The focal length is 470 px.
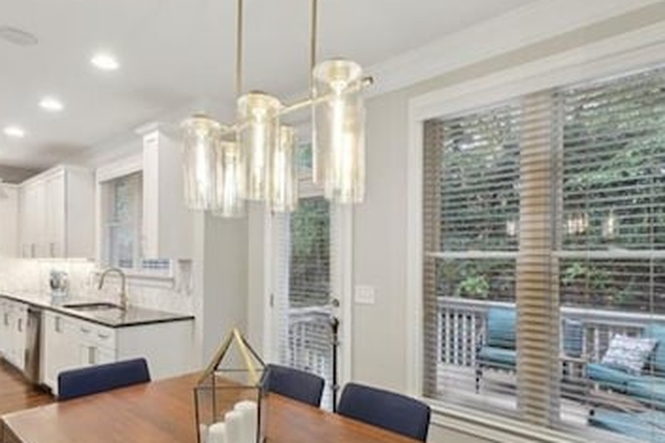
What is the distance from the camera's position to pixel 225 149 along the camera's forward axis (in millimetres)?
1832

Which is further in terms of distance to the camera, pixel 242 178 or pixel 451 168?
pixel 451 168

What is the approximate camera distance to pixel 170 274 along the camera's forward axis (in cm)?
425

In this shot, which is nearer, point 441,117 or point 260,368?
point 260,368

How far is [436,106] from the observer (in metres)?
2.84

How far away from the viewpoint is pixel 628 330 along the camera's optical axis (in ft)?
6.89

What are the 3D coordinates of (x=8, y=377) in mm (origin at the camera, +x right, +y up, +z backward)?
(-3589, -1752, -5138)

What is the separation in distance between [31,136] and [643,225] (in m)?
5.59

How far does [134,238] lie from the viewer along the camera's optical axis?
4719 mm

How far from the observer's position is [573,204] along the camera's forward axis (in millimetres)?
2294

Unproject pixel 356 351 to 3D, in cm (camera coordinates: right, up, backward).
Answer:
(17, -89, -312)

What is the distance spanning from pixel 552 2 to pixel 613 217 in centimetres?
108

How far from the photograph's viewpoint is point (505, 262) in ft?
8.34

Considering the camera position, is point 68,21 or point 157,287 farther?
point 157,287

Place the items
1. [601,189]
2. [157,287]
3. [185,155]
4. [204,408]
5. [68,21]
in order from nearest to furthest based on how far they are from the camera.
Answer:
[204,408] < [185,155] < [601,189] < [68,21] < [157,287]

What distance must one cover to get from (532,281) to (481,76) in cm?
117

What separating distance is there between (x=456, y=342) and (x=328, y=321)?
992mm

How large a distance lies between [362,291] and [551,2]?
75.7 inches

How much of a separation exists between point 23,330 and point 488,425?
5038 mm

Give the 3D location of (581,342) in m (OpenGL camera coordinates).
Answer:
(1.22, -0.60, -2.24)

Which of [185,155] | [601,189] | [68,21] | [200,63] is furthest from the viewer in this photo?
[200,63]

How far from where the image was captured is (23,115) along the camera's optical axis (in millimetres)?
4384

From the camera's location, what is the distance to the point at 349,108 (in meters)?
1.45
